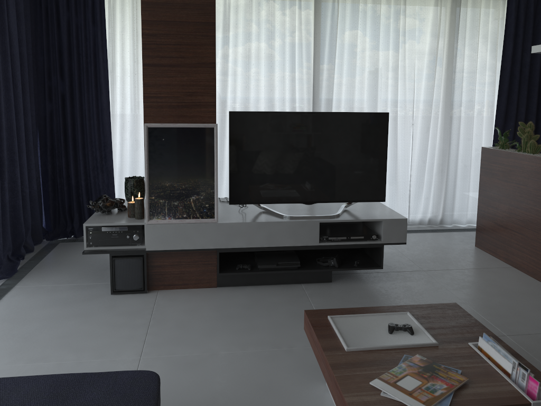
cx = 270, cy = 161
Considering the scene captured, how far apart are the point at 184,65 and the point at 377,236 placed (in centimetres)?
187

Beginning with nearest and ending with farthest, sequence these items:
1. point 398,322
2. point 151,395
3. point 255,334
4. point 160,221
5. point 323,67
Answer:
point 151,395, point 398,322, point 255,334, point 160,221, point 323,67

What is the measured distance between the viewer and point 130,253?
3.26 metres

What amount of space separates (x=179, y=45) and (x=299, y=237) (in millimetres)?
1597

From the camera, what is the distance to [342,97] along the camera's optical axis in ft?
16.2

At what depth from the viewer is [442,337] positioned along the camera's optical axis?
206cm

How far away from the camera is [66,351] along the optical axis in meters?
2.54

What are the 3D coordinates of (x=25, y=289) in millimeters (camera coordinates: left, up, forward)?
(1769, -925, 3371)

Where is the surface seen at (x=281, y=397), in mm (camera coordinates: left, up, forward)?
(-53, -1097, 2172)

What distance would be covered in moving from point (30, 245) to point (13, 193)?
56 centimetres

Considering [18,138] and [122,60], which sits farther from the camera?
[122,60]

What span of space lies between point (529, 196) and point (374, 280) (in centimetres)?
142

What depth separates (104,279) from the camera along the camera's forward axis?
3576 millimetres

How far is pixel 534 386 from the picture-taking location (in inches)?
66.4

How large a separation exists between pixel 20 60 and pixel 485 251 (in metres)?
4.51

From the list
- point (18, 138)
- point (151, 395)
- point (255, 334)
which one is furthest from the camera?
point (18, 138)

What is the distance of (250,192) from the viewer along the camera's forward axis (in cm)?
353

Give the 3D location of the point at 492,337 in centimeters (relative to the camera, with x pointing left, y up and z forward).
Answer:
(-93, -74, 197)

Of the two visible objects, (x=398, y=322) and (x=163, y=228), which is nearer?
(x=398, y=322)

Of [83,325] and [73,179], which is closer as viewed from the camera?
[83,325]

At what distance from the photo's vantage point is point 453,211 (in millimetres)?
5202

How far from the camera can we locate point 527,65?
5.03 metres

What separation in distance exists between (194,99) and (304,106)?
1848mm
